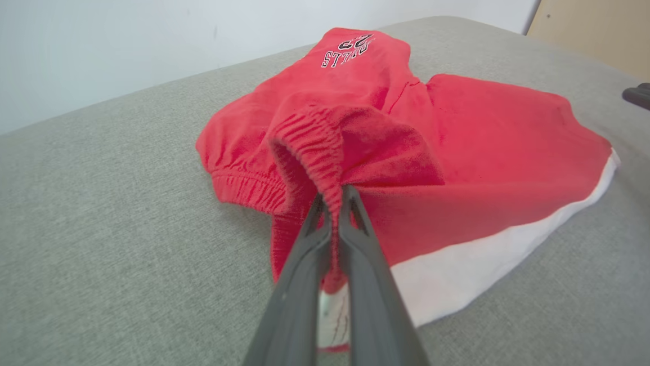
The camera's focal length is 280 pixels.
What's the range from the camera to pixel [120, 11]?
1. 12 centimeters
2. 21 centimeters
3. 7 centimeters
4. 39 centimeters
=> 4.
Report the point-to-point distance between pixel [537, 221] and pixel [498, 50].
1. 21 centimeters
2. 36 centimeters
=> 2.
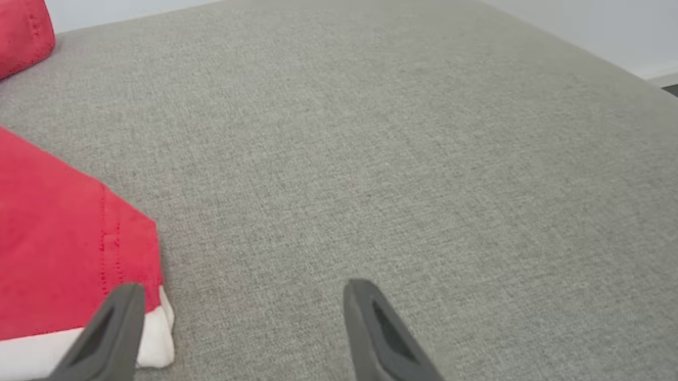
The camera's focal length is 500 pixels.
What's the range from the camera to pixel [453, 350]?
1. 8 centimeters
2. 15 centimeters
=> 2.
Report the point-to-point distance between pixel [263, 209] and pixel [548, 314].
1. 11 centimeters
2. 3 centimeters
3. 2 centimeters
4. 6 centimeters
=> 1.
